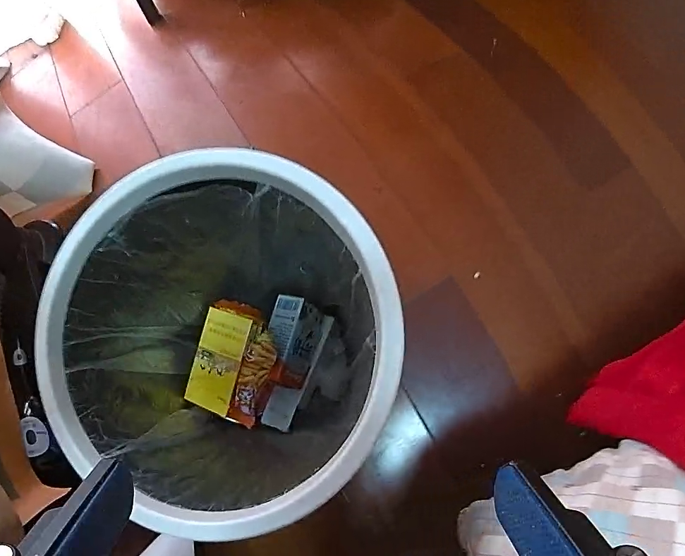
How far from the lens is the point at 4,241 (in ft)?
1.529

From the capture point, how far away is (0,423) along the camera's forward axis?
26.9cm

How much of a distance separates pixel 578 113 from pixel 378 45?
321 mm

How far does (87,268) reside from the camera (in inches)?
10.82

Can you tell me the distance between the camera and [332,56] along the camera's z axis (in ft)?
2.014

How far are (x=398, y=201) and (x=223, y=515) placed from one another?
0.424m

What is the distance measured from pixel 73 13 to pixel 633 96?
1.151 meters

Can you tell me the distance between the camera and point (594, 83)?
0.582 metres

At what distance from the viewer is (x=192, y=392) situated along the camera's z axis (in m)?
0.406

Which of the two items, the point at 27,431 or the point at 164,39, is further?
the point at 164,39

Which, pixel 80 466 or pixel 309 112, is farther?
pixel 309 112

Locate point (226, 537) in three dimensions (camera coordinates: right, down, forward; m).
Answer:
(-0.065, 0.146, 0.209)

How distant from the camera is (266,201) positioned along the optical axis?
0.294 m

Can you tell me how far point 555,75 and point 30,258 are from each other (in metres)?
0.839

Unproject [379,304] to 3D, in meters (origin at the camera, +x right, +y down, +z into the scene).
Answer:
(0.020, 0.014, 0.241)

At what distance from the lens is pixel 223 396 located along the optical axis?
1.304ft
